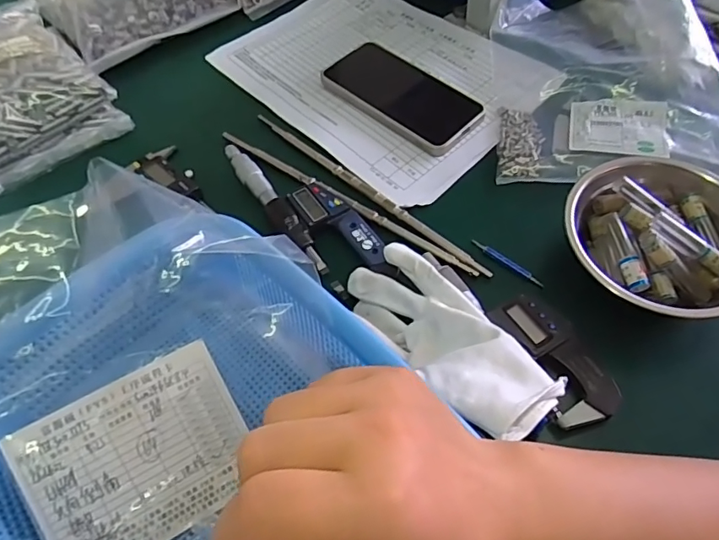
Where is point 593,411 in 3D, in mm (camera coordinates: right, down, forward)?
(140, 84, 297)

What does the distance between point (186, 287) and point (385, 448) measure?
0.522 feet

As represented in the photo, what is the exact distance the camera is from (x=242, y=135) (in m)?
0.467

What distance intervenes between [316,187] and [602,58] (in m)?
0.287

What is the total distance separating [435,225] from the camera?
0.392 m

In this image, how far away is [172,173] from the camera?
43.6 centimetres

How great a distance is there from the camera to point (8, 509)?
29.3 cm

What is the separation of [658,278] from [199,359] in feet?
0.962

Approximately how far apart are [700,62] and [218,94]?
44.7 cm

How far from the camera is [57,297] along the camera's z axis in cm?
29.8

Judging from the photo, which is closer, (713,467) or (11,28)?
(713,467)

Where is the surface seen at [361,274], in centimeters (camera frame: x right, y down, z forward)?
(0.2, 0.3, 35.0)

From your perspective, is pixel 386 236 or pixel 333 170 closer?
pixel 386 236

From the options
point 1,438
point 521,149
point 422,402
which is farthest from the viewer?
point 521,149

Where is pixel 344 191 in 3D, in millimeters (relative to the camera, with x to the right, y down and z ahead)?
(-11, -64, 413)

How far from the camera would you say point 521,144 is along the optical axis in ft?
1.389

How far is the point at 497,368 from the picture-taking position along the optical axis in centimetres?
27.3

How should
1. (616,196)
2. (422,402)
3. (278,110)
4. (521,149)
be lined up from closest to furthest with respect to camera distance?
1. (422,402)
2. (616,196)
3. (521,149)
4. (278,110)

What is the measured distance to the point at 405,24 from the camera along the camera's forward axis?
1.772 ft

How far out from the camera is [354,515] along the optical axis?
14.7 cm

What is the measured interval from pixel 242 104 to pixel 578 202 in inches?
12.73

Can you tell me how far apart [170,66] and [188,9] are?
0.259 ft

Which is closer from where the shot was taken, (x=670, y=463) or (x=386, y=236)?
(x=670, y=463)
